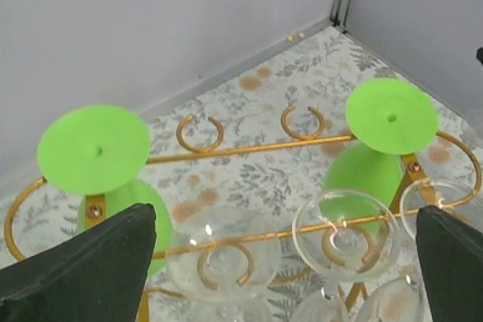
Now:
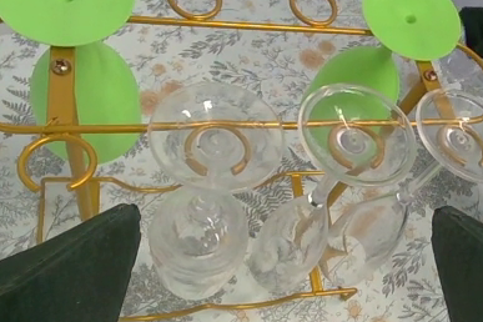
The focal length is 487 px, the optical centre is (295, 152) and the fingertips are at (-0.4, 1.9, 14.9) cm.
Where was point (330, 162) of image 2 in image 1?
[325, 263]
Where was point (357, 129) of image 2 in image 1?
[347, 228]
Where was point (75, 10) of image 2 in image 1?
[103, 162]
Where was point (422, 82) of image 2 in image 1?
[407, 174]
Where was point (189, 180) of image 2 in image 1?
[203, 296]
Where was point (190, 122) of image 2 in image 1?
[199, 245]
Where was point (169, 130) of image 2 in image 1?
[183, 254]
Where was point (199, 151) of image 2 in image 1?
[209, 269]
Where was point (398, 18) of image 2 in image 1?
[380, 119]
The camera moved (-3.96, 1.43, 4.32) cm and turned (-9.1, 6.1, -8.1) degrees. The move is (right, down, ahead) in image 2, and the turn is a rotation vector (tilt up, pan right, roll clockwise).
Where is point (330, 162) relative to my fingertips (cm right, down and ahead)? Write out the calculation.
Match in image 1: (325, 263)
Lens distortion: small
Corrected for the turn = (325, 263) rotated by (9.1, -6.1, 8.1) degrees = (263, 183)
Disparity in x = 263 - 330 = -67 px
Pixels from centre = 263 - 295 = -32 px
Depth = (focal length · move right - pixels from centre · move ahead) / disparity = (487 · (-3.96) - (-32) · 4.32) / (-67) = (-1928.52 - (-138.24)) / (-67) = -1790.28 / (-67) = 26.7 cm
Right of the camera = (x - centre x) · depth / focal length = (330 - 295) · 26.7 / 487 = 1.9 cm
Down from the camera = (y - centre y) · depth / focal length = (162 - 152) · 26.7 / 487 = 0.5 cm
From the fingertips = (right, down, depth) - fingertips = (1.9, 0.5, 26.7) - (-0.4, 1.9, 14.9) = (2.3, -1.4, 11.8) cm
Would the fingertips close on that exact spot? no
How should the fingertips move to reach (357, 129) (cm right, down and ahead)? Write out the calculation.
Match in image 1: (347, 228)
Lens distortion: small
Corrected for the turn = (347, 228) rotated by (9.1, -6.1, 8.1) degrees = (289, 153)
Disparity in x = 289 - 357 = -68 px
Pixels from centre = 289 - 295 = -6 px
Depth = (focal length · move right - pixels from centre · move ahead) / disparity = (487 · (-3.96) - (-6) · 4.32) / (-68) = (-1928.52 - (-25.92)) / (-68) = -1902.6 / (-68) = 28.0 cm
Right of the camera = (x - centre x) · depth / focal length = (357 - 295) · 28.0 / 487 = 3.6 cm
Down from the camera = (y - centre y) · depth / focal length = (129 - 152) · 28.0 / 487 = -1.3 cm
From the fingertips = (right, down, depth) - fingertips = (3.6, -1.3, 28.0) - (-0.4, 1.9, 14.9) = (4.0, -3.2, 13.1) cm
Would the fingertips close on that exact spot? no
